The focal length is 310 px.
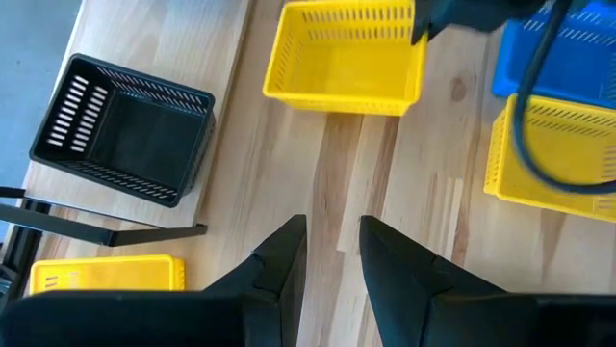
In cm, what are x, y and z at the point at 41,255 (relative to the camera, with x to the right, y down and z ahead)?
(-31.9, 9.4, 36.7)

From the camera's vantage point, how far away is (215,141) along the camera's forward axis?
1.146ft

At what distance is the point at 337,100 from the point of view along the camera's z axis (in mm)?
325

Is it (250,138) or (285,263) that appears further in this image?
(250,138)

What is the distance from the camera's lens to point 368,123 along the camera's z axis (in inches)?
15.09

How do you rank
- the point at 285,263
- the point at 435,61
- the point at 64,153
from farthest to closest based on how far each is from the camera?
1. the point at 435,61
2. the point at 64,153
3. the point at 285,263

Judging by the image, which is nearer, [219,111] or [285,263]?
[285,263]

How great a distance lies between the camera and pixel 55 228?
7.81 inches

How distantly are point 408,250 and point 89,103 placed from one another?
399 mm

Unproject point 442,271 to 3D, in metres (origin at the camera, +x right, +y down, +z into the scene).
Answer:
(0.028, 0.020, 0.067)

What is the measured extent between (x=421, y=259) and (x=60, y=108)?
1.275 feet

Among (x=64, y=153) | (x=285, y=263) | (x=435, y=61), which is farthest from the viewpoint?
(x=435, y=61)

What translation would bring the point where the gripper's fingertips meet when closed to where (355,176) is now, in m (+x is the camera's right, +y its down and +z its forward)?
(0.044, -0.019, 0.266)

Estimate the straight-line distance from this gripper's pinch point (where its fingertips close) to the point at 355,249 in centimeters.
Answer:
26.7

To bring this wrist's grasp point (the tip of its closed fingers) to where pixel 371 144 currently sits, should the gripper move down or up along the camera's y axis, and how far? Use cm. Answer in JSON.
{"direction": "up", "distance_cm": 5.9}

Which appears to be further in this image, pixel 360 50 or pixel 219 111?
pixel 360 50

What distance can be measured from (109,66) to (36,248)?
0.773 ft

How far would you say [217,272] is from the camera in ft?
1.200

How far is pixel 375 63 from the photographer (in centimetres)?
39.2

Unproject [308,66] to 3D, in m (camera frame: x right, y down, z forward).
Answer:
(-0.003, -0.140, 0.395)

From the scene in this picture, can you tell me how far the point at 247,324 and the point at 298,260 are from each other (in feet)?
0.137

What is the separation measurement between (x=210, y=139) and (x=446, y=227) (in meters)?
0.288

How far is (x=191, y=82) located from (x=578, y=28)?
0.462m

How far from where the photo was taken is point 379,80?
1.274 feet

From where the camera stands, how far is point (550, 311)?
3.5 centimetres

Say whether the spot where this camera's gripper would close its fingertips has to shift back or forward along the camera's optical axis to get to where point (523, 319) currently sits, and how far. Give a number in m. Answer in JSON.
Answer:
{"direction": "back", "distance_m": 0.072}

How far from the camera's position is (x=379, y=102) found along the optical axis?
315 millimetres
